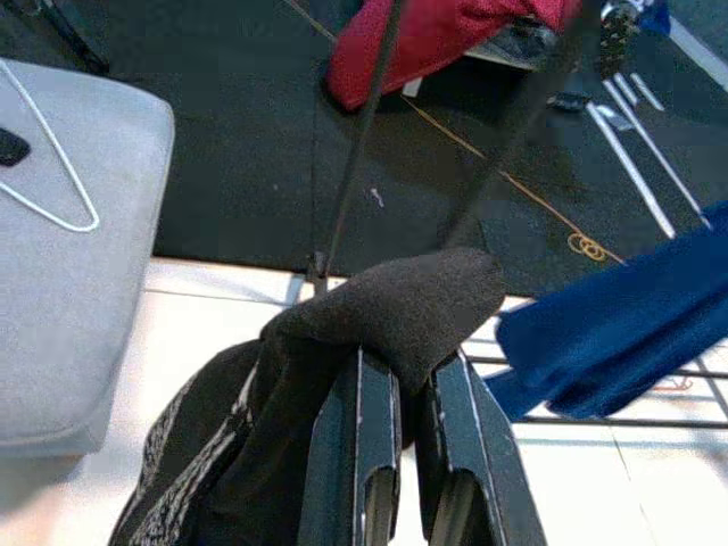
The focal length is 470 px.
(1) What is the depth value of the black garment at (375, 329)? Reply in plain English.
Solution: 84 mm from the camera.
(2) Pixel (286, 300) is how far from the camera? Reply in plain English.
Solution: 953 mm from the camera.
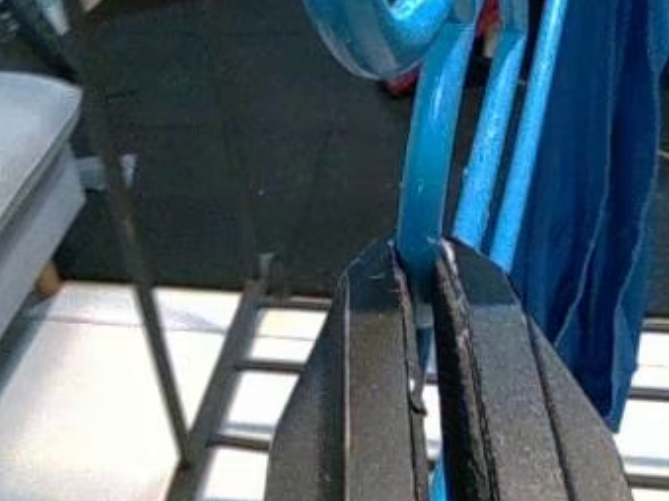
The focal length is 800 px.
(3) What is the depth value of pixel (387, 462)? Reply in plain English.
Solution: 73 mm from the camera.
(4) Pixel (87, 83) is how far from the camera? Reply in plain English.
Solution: 590 mm from the camera.
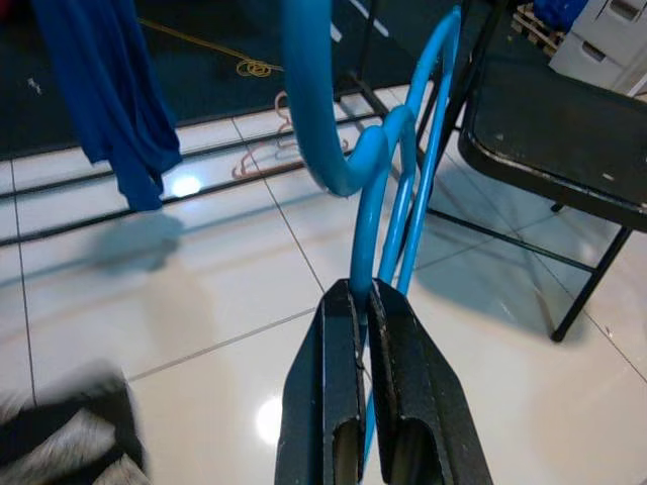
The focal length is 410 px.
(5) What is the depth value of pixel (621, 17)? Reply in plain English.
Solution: 1395 mm from the camera.
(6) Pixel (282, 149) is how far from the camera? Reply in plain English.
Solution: 1134 mm from the camera.
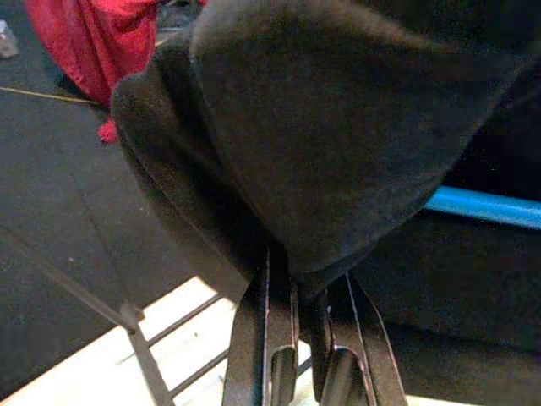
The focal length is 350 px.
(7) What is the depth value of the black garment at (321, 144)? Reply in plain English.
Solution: 60 mm from the camera.
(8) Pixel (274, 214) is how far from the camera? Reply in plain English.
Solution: 74 mm from the camera.
